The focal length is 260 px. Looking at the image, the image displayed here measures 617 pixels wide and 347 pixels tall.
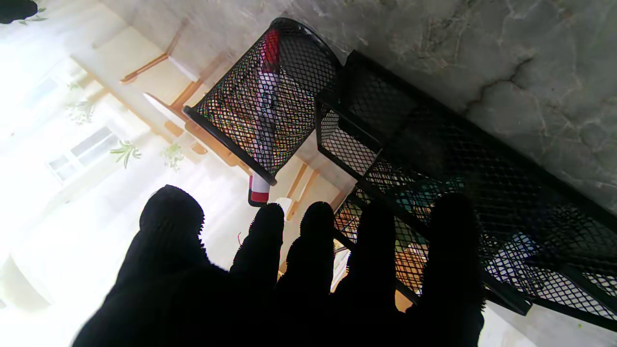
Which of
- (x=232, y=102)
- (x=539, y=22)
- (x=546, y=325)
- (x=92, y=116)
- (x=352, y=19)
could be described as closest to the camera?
(x=539, y=22)

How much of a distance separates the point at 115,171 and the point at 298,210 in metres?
0.416

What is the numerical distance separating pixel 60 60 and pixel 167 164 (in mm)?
434

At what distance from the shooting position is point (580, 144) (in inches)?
4.48

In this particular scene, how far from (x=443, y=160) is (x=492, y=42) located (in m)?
0.068

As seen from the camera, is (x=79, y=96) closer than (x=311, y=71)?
No

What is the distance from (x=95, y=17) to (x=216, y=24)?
2.329ft

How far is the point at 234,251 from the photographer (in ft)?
1.782

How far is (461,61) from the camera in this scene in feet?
0.399

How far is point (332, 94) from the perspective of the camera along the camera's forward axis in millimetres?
160

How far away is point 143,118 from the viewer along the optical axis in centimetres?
64.6

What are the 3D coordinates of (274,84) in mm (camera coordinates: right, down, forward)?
(-19, -65, 185)

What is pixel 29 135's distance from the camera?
61.0 cm

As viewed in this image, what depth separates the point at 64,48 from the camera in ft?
2.242

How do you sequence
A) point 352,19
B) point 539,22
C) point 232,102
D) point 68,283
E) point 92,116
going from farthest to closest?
point 92,116
point 68,283
point 232,102
point 352,19
point 539,22

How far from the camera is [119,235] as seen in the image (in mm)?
533

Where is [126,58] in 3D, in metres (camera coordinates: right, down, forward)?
(-0.471, -0.320, 0.703)

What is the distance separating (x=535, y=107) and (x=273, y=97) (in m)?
0.144

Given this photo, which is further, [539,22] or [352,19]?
[352,19]

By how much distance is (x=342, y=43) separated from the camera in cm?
16.9

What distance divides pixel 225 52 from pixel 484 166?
0.330 meters

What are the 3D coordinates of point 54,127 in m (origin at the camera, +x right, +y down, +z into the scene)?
(-0.595, -0.118, 0.624)

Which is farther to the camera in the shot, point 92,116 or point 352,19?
point 92,116
